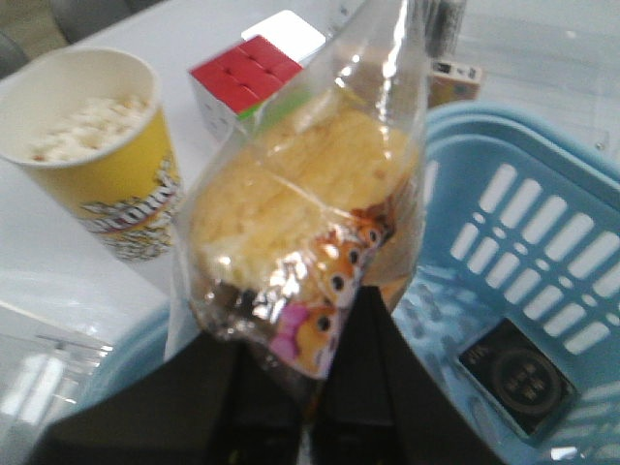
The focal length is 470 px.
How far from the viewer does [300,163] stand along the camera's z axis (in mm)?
99

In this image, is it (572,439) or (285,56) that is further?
(285,56)

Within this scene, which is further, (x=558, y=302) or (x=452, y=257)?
(x=452, y=257)

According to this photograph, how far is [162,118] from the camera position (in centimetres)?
34.9

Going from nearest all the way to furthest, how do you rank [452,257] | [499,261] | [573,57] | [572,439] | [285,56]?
[572,439], [499,261], [452,257], [285,56], [573,57]

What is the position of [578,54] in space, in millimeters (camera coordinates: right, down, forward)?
(334, -195, 597)

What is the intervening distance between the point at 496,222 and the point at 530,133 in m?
0.09

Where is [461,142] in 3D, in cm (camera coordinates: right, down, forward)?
(10.2, -4.6, 32.2)

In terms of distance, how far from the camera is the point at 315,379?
83mm

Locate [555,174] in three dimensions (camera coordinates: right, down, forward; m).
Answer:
(0.151, -0.022, 0.295)

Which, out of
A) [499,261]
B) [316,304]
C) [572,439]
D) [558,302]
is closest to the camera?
[316,304]

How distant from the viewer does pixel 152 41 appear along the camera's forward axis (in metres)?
0.64

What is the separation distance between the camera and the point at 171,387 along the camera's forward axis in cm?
7.3

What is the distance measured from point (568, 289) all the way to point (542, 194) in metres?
0.08

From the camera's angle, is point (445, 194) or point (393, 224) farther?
point (445, 194)

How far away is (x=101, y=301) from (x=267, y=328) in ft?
1.35

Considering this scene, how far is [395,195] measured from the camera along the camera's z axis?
0.10 m

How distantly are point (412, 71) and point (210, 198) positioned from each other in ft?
0.17

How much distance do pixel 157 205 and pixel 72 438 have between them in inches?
13.86

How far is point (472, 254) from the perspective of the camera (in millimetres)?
401

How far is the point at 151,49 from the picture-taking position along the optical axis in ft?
2.06

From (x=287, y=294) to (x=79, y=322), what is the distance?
0.41m

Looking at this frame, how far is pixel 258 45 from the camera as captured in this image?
1.617 feet
